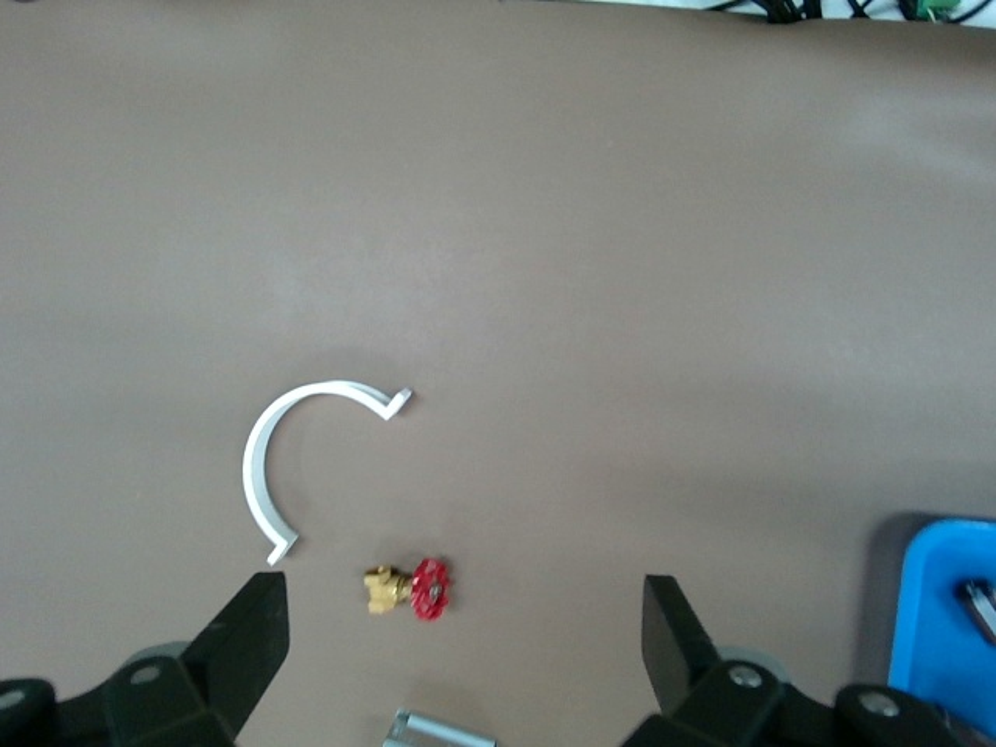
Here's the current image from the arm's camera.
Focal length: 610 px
the white curved bracket L/R: left
